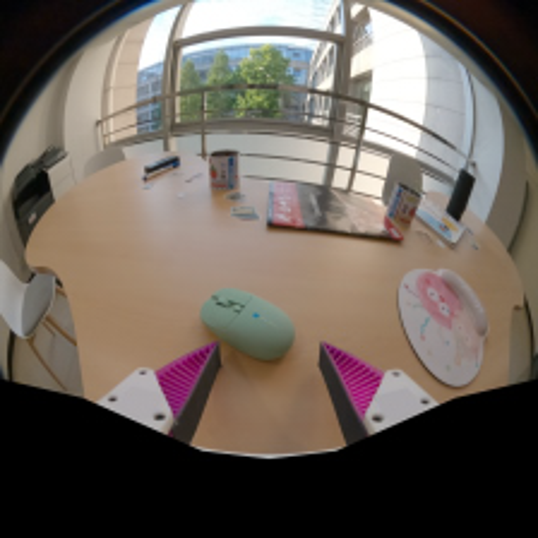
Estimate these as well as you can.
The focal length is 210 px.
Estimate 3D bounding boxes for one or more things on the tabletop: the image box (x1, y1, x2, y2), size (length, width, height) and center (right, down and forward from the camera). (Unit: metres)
- green computer mouse: [202, 288, 295, 360], [0.092, 0.054, 0.032], [-0.022, 0.057, 0.204] m

